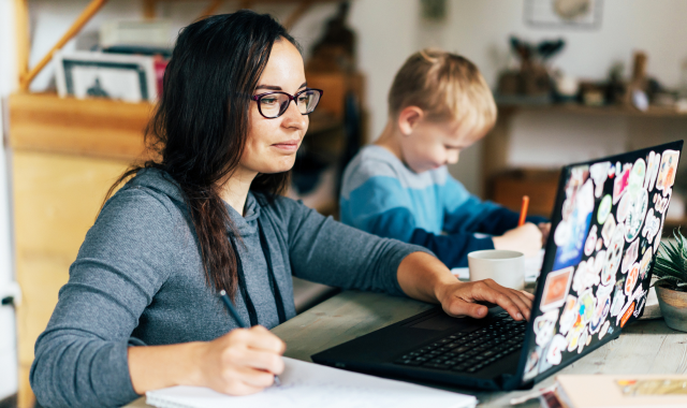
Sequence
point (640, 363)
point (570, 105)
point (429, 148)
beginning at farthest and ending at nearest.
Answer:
point (570, 105), point (429, 148), point (640, 363)

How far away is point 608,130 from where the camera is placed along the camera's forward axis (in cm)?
338

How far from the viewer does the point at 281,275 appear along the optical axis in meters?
1.06

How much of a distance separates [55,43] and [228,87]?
165 cm

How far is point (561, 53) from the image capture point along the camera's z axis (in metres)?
3.36

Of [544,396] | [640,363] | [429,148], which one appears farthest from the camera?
[429,148]

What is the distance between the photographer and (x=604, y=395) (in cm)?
61

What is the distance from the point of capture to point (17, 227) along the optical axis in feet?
7.06

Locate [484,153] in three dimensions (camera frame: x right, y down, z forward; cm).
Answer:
(75, -27, 338)

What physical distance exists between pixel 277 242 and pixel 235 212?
5.0 inches

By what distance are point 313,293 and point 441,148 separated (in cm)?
127

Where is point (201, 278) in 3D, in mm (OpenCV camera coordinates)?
(-196, 103, 882)

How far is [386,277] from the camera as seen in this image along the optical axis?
3.45 feet

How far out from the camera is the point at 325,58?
105 inches

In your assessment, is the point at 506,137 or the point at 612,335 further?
the point at 506,137

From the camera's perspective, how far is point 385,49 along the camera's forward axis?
2.77m

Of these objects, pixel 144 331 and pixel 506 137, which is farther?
pixel 506 137

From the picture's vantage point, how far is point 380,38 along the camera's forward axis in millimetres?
2766

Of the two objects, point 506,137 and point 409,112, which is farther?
point 506,137

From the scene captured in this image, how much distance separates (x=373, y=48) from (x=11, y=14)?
140 cm

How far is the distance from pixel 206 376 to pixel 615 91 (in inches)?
116

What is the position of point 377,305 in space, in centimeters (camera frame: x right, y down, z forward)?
(5, 16, 102)

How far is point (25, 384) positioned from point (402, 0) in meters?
2.10
